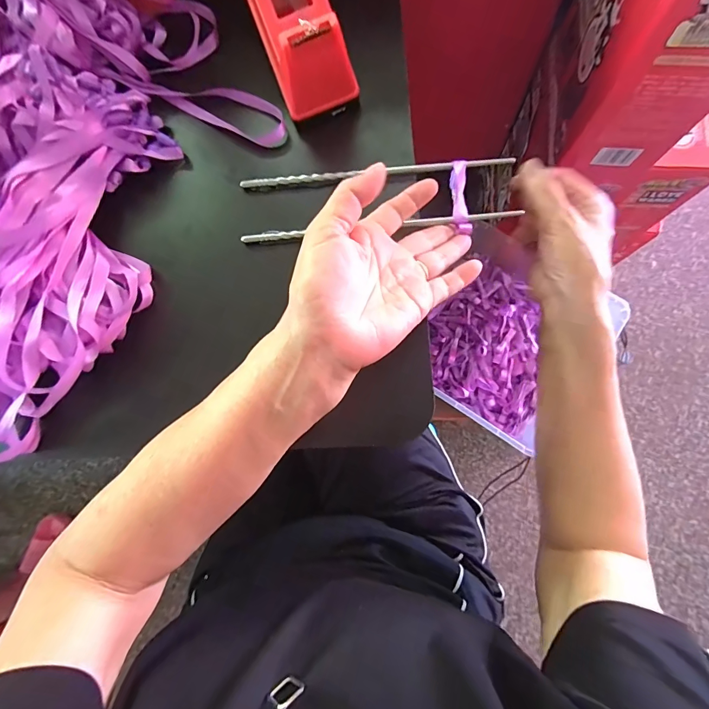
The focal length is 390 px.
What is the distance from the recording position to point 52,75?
0.989 feet

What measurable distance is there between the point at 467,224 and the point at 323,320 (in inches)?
6.22

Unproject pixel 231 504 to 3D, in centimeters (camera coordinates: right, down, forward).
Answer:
(-8.2, 10.0, 25.5)

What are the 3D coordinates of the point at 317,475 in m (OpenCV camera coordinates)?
(-0.045, 0.148, 0.471)

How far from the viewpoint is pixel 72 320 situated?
0.921ft

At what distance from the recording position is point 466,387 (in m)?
0.668

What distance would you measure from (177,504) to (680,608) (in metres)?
1.212

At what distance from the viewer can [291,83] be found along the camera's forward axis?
0.298 meters

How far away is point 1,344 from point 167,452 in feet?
0.521

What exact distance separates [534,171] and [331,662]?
14.98 inches

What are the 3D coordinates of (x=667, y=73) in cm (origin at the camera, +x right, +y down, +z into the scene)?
(27.4, -24.6, 33.8)

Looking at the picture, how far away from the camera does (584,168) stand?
1.532 ft

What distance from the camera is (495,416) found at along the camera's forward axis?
2.220ft

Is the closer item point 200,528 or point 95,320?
point 200,528

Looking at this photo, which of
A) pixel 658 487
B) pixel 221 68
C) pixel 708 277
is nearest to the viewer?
pixel 221 68

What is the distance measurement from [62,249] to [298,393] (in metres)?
0.236

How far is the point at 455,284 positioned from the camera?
267 millimetres

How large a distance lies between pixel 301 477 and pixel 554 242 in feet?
1.224

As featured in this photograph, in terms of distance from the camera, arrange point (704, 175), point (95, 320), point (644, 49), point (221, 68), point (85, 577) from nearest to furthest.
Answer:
point (85, 577), point (95, 320), point (644, 49), point (221, 68), point (704, 175)

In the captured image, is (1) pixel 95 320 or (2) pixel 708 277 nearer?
(1) pixel 95 320

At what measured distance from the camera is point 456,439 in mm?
1001

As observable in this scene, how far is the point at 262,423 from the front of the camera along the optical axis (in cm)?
23.2

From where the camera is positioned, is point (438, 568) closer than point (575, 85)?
Yes
